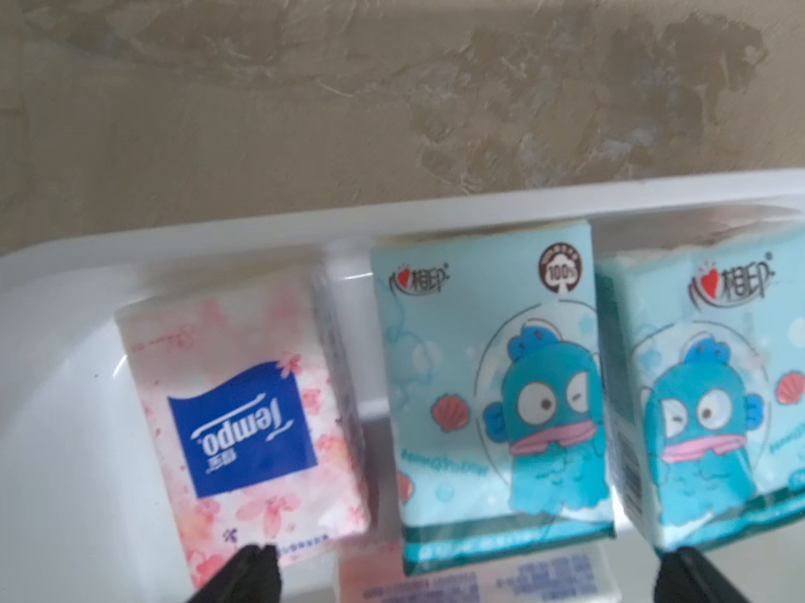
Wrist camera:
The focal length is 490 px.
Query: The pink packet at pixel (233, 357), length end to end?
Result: About 7.0 cm, I think.
